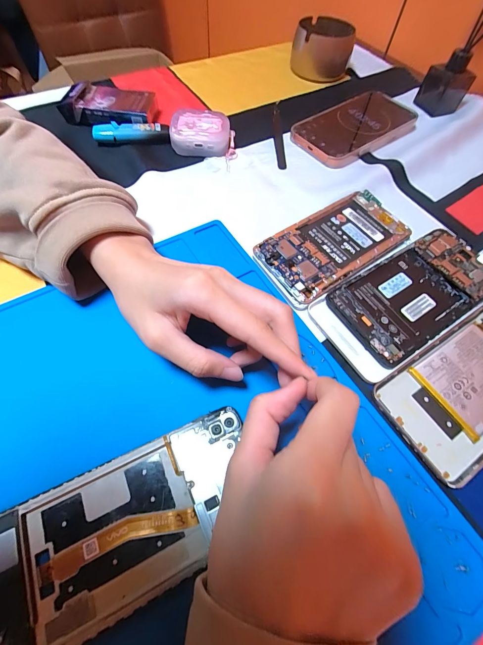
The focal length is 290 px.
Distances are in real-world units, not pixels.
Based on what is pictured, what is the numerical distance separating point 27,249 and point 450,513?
33.3cm

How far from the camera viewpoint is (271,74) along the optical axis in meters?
0.448

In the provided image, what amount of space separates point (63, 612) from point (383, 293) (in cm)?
28.0

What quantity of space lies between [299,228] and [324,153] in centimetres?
12.9

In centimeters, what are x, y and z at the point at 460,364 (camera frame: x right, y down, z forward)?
(16.5, 3.1, 21.6)

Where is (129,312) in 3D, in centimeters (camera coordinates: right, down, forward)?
(-7.2, -0.7, 18.5)

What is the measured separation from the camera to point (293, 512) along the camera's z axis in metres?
0.094

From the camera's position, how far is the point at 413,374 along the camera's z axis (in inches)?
8.37

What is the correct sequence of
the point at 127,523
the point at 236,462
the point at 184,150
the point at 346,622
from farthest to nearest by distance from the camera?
1. the point at 184,150
2. the point at 127,523
3. the point at 236,462
4. the point at 346,622

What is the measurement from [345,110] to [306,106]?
0.239 ft

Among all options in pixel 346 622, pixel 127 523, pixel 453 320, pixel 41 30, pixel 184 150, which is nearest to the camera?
pixel 346 622

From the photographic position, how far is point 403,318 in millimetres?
228

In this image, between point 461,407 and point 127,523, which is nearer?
point 127,523

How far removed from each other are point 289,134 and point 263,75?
16.3 centimetres

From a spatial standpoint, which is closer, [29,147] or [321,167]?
[29,147]

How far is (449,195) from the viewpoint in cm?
32.5

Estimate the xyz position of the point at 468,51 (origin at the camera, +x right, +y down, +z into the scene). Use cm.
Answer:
(28.0, -33.3, 35.5)

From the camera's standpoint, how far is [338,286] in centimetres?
23.7

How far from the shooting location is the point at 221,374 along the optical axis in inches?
7.03

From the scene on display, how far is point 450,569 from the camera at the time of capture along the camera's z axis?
0.159 meters

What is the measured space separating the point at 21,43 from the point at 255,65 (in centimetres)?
94.5

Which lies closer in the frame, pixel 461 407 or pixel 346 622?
pixel 346 622

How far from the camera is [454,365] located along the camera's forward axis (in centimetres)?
21.5
